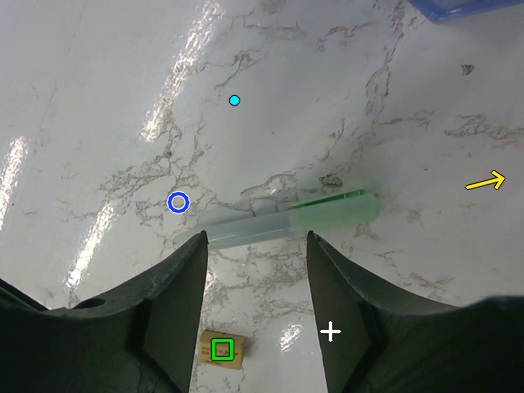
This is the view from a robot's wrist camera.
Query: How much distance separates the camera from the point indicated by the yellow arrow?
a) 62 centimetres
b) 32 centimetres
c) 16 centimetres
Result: c
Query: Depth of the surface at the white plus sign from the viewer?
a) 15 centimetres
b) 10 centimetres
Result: b
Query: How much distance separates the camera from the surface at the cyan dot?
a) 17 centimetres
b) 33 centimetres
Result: a
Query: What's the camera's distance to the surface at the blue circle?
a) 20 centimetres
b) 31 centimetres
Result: a
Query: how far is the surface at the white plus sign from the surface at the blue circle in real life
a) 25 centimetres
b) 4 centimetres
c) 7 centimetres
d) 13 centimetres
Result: d
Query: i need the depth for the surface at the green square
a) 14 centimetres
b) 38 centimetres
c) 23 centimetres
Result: c
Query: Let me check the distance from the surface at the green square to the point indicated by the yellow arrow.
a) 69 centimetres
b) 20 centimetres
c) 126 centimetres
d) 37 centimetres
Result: b
